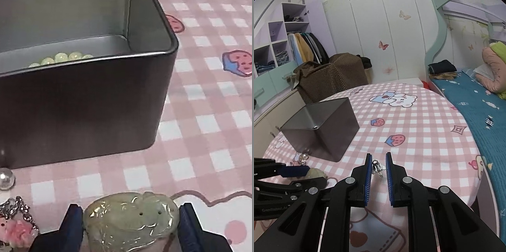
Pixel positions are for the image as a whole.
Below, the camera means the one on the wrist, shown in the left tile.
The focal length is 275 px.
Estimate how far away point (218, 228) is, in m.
0.130
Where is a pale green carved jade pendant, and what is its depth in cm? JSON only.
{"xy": [131, 226], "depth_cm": 12.2}
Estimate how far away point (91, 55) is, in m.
0.180
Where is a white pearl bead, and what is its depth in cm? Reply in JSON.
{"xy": [5, 179], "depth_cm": 12.9}
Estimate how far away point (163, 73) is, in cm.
9.8
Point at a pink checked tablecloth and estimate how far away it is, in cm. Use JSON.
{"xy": [220, 94], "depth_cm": 17.3}
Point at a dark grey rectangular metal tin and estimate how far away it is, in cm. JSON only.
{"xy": [25, 120], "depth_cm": 10.5}
